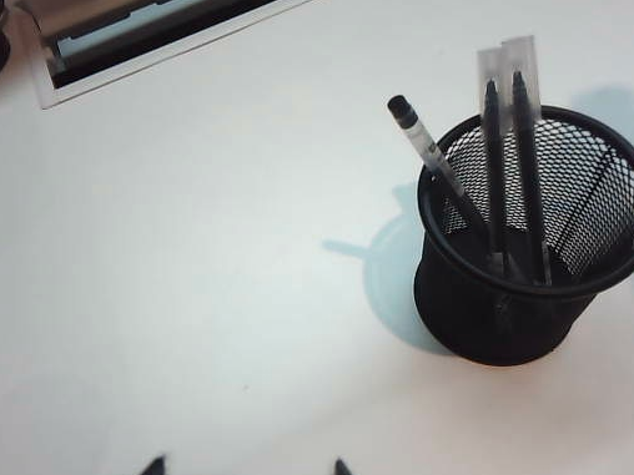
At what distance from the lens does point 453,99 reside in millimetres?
381

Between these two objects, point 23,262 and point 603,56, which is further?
point 603,56

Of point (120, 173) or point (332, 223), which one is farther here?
point (120, 173)

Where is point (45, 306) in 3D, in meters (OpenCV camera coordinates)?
(-0.163, 0.041, 0.336)

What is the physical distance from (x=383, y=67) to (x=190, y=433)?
27.1cm

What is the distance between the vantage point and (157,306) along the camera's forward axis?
32.8cm

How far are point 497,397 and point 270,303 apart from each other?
0.13m

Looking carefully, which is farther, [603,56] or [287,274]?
[603,56]

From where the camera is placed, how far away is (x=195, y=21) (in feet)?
1.47

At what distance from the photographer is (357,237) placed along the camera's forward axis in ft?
1.11

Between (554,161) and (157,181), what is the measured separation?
0.790 ft

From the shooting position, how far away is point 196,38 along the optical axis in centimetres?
43.7

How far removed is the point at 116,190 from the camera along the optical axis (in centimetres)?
37.4

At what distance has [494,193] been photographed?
25.1 centimetres

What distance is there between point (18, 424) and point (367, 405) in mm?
189

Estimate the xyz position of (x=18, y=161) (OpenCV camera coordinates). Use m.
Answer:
(-0.209, -0.053, 0.396)

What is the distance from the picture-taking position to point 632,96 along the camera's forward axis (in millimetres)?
366

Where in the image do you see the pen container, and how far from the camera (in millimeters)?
[537, 236], 252 millimeters
